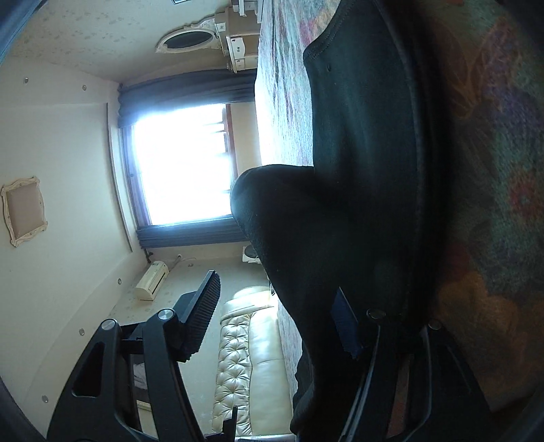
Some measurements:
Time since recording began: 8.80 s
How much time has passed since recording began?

8.80 s

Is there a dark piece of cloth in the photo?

Yes, a dark piece of cloth lies on the patterned fabric.

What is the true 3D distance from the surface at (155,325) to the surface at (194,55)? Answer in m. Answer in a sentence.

The surface at (155,325) and the surface at (194,55) sit about 3.41 meters from each other.

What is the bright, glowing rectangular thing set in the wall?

A window.

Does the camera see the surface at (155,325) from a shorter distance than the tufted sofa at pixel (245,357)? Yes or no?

yes

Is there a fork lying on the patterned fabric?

No, there is no fork on the fabric.

